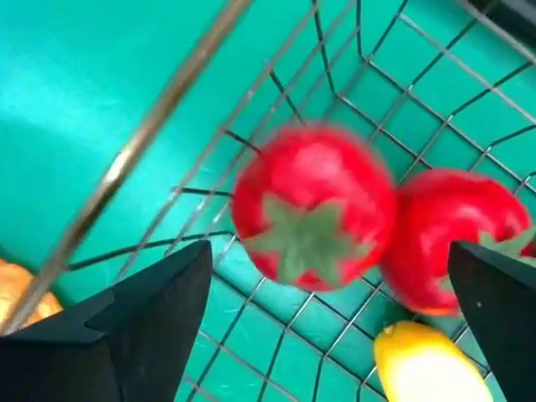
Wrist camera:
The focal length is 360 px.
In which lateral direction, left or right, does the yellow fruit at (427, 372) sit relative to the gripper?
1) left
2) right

2) right

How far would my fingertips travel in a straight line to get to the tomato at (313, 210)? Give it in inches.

0.9 in

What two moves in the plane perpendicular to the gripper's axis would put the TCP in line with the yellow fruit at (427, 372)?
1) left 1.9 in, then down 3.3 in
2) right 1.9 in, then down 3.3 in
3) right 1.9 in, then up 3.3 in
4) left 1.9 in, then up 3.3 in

2) right 1.9 in, then down 3.3 in

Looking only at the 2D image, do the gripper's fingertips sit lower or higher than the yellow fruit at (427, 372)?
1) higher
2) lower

1) higher

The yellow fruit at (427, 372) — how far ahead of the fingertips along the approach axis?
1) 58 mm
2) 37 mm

2) 37 mm

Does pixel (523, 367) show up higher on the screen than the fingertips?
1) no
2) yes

1) no

